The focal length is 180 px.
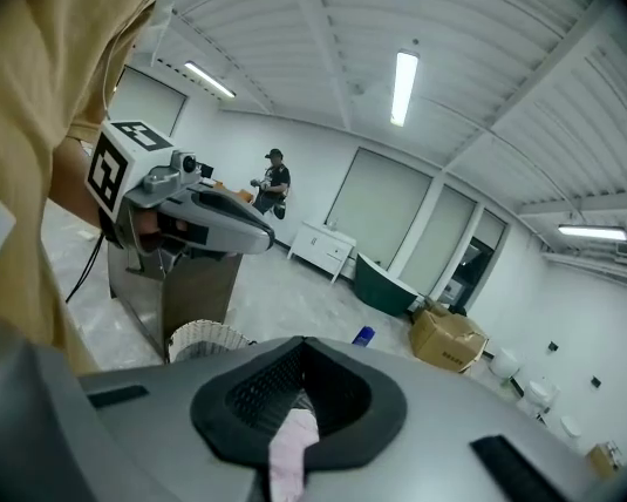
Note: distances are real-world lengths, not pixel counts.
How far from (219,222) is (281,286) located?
2193 millimetres

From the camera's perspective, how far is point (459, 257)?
9.289 feet

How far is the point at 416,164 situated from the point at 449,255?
1.84m

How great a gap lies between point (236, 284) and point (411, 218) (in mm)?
3195

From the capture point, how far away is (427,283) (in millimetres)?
3178

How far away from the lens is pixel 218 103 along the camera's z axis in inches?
148.28

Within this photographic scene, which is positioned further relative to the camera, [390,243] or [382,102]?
[390,243]

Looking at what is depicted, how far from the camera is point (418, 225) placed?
9.907 ft

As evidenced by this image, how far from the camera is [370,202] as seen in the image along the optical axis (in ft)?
10.94

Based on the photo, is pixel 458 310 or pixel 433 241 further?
pixel 433 241

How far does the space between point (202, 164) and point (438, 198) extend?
5664 mm

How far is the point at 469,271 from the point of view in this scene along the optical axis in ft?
9.86

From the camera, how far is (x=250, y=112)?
3.62m

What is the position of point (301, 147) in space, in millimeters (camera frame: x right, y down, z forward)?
(-239, -2246, 3512)

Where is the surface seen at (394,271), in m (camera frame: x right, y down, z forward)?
(1.559, 0.391, 3.244)

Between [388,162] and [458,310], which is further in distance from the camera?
[388,162]

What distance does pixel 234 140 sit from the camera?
3.94 m
